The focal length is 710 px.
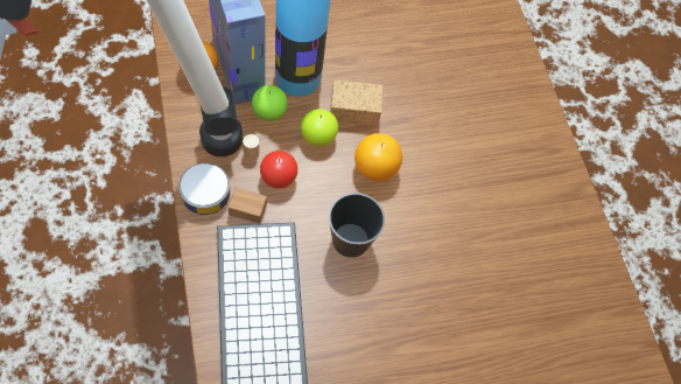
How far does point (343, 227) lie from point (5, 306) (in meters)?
1.049

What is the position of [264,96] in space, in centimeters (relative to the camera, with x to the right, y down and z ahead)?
(-13.4, -16.7, 123.6)

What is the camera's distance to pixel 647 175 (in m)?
2.113

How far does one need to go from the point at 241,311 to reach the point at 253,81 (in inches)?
16.13

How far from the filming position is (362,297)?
1.145 metres

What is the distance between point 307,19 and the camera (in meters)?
1.127

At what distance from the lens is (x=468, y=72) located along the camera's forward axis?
1.373 metres

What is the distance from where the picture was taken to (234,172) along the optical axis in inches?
48.33

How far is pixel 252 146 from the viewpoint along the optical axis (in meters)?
1.209

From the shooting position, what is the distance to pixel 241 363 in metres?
1.059

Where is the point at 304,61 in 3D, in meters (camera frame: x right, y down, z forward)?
(-0.062, -0.224, 1.221)

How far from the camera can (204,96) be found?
43.01 inches

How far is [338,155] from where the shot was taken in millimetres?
1262

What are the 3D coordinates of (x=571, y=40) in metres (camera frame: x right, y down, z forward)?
(0.740, -0.485, 2.323)

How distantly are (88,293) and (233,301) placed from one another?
843mm
